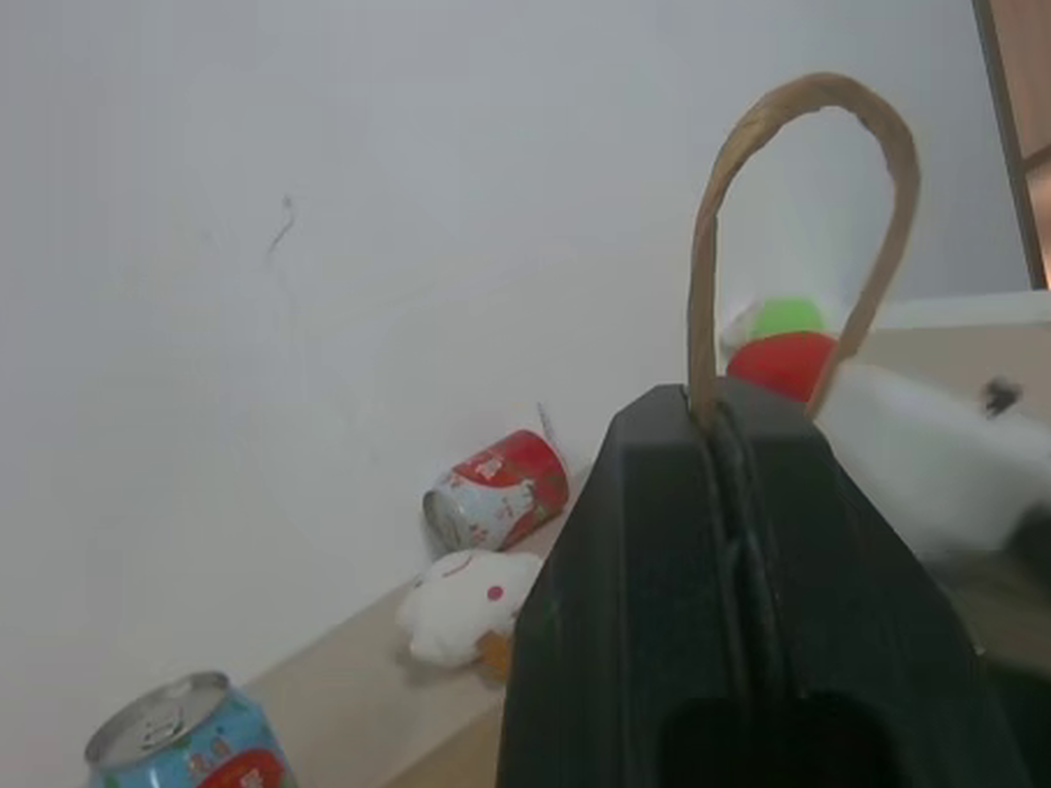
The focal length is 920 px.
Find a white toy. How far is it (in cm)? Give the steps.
Position in the image: (465, 601)
Edges: (436, 664), (486, 550)
Apparent size = sqrt((486 - 436)^2 + (664 - 550)^2) = 124 px
Real size ≈ 6.9 cm
Depth = focal length * real size / apparent size = 920 * 6.9 / 124 = 51.2 cm
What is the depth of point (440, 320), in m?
0.647
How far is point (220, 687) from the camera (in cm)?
35.0
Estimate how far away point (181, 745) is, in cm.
32.2
